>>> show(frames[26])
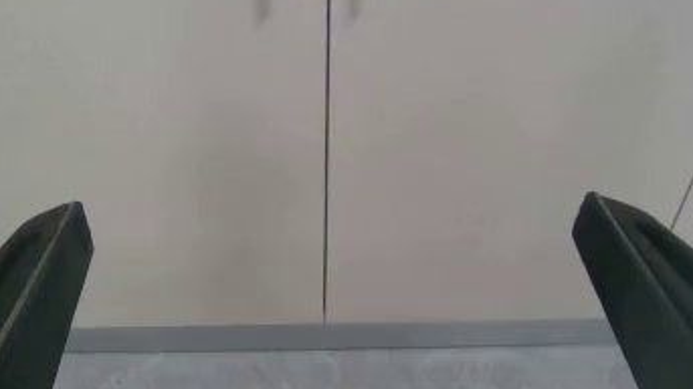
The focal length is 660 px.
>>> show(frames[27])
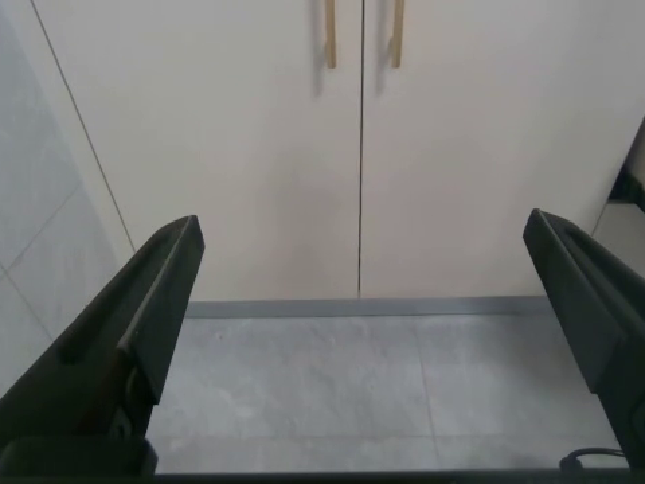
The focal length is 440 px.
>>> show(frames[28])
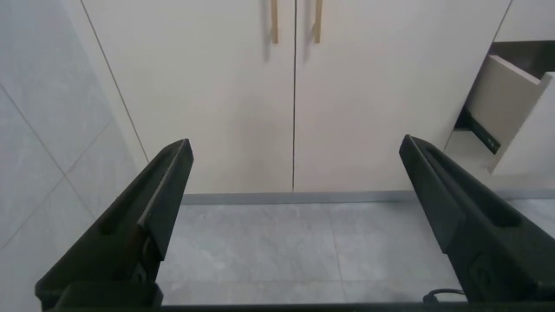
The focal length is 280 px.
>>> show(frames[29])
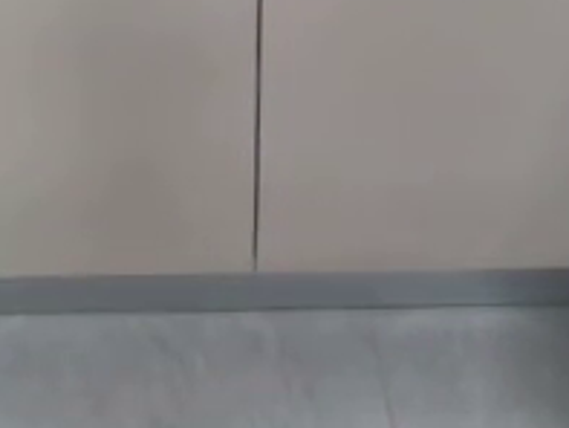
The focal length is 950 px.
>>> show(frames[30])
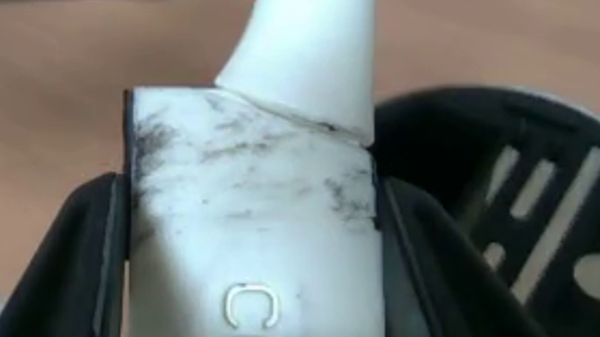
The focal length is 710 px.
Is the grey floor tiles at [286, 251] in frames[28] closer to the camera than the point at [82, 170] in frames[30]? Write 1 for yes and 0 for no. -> 0
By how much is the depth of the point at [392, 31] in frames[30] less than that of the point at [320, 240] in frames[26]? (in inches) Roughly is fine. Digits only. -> 5
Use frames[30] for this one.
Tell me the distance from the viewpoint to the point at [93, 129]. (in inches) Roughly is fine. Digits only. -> 25
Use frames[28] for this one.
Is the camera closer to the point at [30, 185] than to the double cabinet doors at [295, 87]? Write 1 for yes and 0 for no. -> 1
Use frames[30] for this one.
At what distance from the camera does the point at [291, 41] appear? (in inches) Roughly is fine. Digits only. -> 5
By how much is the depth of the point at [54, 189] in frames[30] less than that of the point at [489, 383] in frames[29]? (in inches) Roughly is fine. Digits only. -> 15
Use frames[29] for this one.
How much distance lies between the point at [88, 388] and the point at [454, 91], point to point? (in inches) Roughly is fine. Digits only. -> 18
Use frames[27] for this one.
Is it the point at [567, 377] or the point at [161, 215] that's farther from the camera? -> point at [567, 377]
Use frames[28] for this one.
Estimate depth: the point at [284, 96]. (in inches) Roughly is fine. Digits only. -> 26
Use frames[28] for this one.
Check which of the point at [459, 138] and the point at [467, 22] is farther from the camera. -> point at [459, 138]
